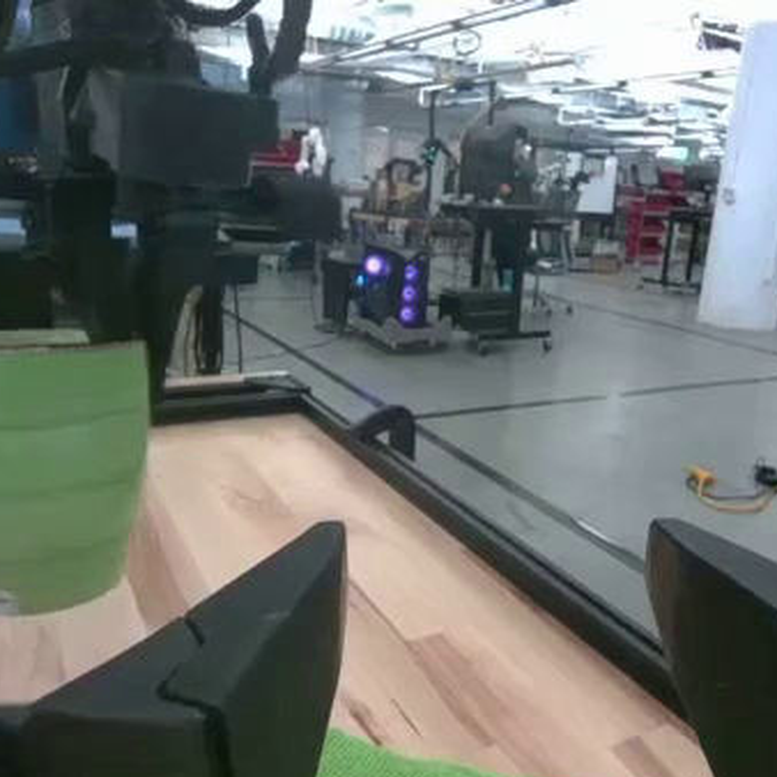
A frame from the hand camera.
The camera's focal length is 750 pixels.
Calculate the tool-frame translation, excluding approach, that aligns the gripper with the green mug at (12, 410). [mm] Left: 155 mm, down: 33 mm.
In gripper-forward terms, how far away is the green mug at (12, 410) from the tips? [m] Approx. 0.147 m.
